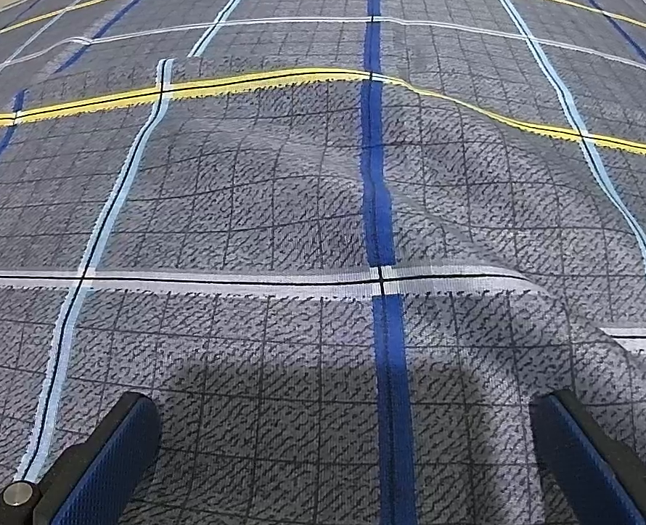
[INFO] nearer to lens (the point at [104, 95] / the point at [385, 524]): point at [385, 524]
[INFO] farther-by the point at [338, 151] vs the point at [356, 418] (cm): 6.3
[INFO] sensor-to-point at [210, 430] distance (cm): 11.0
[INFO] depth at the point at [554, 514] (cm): 8.6
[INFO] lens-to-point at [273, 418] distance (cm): 11.1
